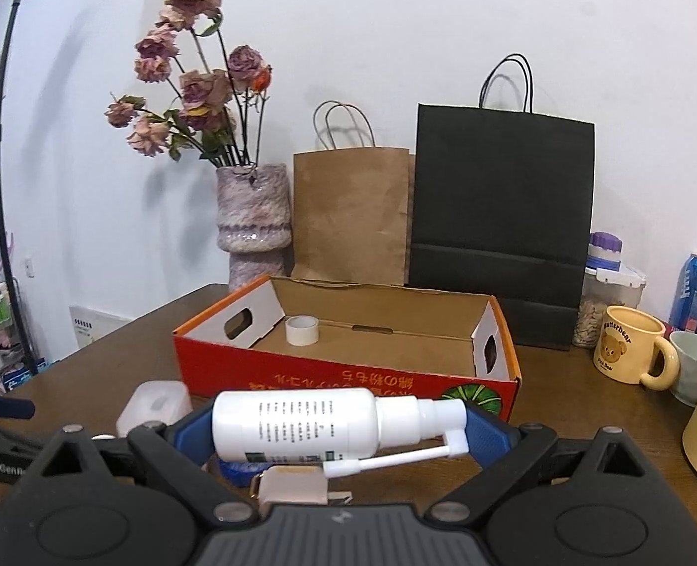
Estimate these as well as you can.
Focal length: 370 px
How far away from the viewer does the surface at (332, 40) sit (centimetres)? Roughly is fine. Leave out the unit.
57
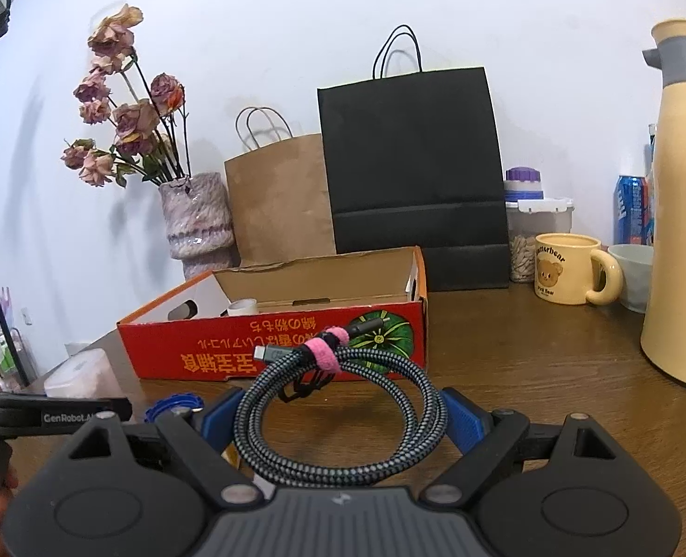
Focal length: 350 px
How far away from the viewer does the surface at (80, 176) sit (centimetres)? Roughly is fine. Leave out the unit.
48
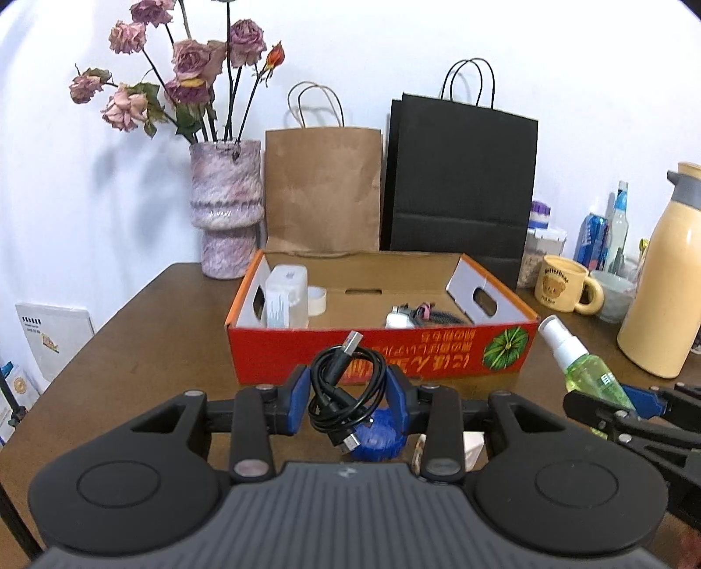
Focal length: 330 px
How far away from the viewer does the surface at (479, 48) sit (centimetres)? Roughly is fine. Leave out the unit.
48
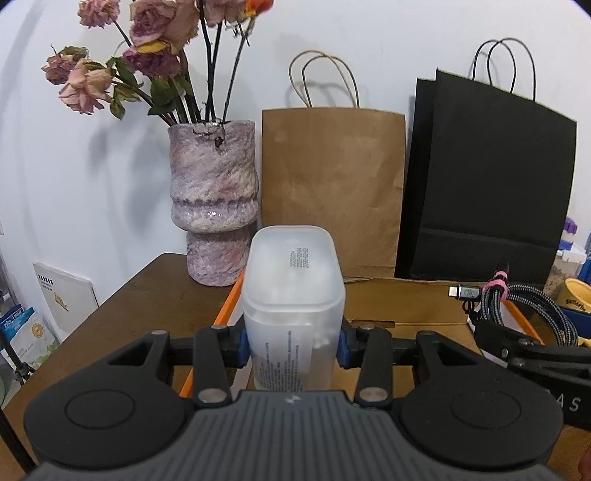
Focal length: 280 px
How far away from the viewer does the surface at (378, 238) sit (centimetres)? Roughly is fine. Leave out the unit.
37
